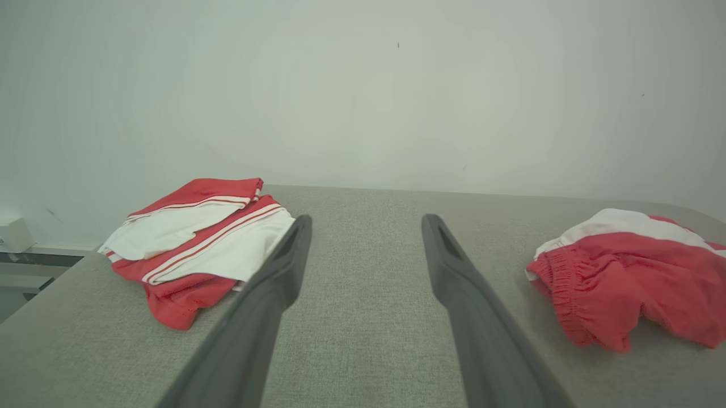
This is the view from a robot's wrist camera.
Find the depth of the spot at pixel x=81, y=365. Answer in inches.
Close to 7.7 inches.
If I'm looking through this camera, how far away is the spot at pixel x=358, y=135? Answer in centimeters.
That's 61.4 centimeters.
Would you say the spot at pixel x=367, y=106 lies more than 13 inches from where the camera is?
Yes
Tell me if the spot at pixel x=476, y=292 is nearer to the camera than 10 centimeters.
Yes
